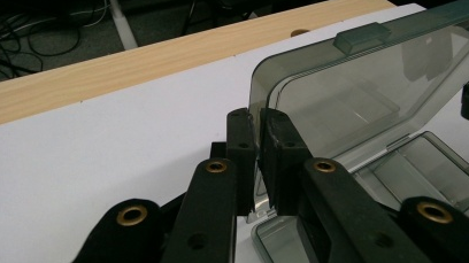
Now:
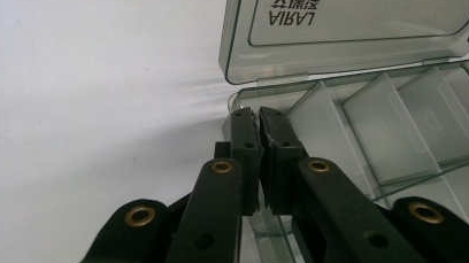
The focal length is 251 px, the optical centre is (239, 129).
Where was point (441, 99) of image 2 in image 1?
[411, 174]
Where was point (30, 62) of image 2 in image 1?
hidden
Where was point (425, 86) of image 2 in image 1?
[396, 165]
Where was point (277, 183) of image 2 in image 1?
on the gripper
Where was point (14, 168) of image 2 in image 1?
out of view
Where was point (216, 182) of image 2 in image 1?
on the gripper
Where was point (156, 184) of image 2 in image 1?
out of view
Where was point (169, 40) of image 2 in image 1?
hidden
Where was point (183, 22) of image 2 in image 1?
hidden
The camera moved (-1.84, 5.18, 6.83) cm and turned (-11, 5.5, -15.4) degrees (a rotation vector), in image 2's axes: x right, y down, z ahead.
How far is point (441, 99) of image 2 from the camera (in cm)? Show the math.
Match in image 1: (411, 174)
Lens distortion: small
Without the rotation = (411, 174) rotated by (11, -5.5, 15.4) degrees = (363, 162)
Shift in x = 363 − 441 = -78 px
Pixels from centre = 363 − 239 = 124 px
Depth = (focal length × move right − pixels from centre × move ahead) ÷ shift = (251 × (-1.84) − 124 × 6.83) ÷ (-78) = (-461.84 − 846.92) ÷ (-78) = -1308.76 ÷ (-78) = 16.8 cm
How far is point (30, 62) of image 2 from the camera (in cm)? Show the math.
Match in image 1: hidden, so can't triangulate
Depth ≈ 13.5 cm
